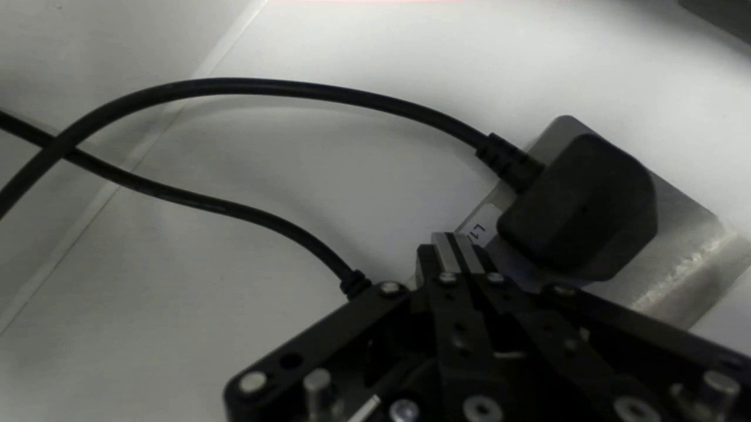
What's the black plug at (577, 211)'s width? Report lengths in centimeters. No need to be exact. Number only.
5
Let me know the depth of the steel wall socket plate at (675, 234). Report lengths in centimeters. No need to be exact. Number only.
15
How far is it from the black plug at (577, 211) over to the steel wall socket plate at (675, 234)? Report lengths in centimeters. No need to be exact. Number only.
4
